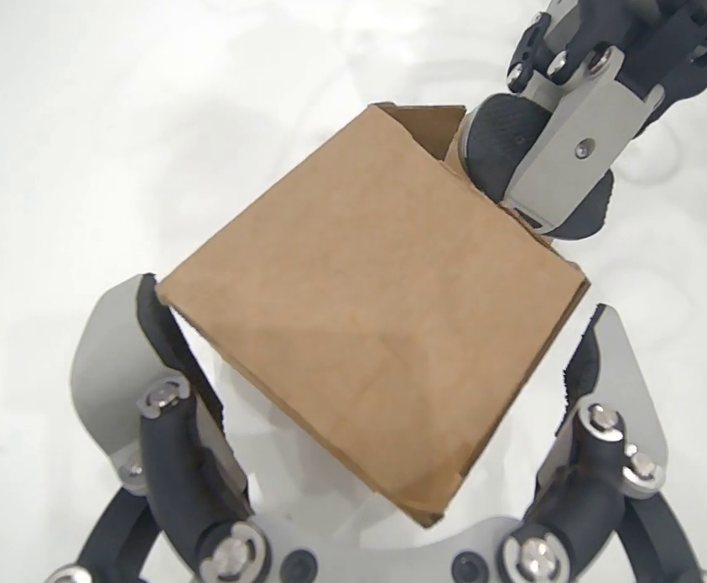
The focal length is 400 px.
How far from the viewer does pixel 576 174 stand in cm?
11.1

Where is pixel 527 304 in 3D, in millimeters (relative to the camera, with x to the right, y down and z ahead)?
(47, 3, 105)

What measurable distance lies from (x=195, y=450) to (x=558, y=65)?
0.134 m

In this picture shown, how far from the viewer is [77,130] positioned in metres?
0.196

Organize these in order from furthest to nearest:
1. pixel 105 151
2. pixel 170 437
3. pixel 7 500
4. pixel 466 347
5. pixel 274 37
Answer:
pixel 274 37, pixel 105 151, pixel 7 500, pixel 466 347, pixel 170 437

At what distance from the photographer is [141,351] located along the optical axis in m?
0.085

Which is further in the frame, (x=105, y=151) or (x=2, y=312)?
(x=105, y=151)

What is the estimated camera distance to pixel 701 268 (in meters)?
0.211

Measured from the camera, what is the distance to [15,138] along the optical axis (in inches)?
7.51

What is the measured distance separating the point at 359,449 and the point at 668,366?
0.612ft

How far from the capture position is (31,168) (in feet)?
0.612

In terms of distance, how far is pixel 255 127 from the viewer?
0.679 ft

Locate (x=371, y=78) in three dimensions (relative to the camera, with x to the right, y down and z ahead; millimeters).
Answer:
(10, -122, 228)

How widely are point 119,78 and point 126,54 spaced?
17 millimetres

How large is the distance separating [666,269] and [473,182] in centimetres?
16.2

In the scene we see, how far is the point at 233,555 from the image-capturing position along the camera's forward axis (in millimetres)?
59

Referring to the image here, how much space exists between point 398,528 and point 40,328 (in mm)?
160

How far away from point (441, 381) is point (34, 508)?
15.1 cm

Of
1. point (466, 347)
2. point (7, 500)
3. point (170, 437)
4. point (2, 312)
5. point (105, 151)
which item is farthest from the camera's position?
point (105, 151)

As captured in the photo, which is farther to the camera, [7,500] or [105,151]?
[105,151]

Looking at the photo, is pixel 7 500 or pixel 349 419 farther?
pixel 7 500

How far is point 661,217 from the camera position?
220 millimetres

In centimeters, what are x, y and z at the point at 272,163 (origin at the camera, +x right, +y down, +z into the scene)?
(-4.0, -6.3, 20.1)
